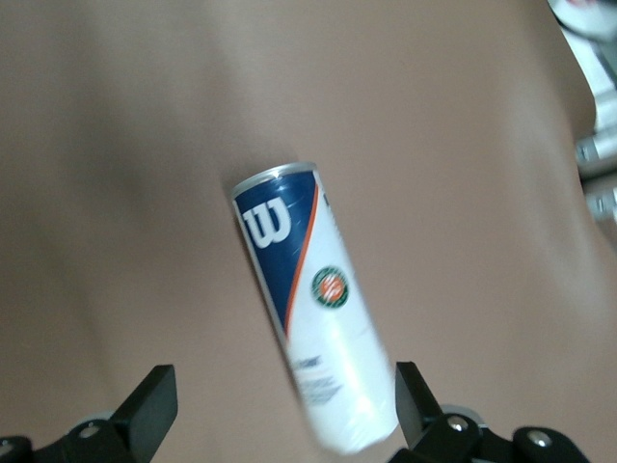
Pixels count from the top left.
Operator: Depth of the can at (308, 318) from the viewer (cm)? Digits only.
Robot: 26.3
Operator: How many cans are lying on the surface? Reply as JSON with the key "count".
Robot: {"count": 1}
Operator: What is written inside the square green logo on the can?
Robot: The logo is round, not square; its writing is too blurry to read.
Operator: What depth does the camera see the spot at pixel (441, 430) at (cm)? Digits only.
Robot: 10.1
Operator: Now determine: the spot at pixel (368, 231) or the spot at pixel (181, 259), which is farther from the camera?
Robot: spot at pixel (368, 231)
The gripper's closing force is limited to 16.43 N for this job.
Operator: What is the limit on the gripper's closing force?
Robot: 16.43 N
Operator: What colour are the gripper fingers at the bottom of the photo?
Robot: Black
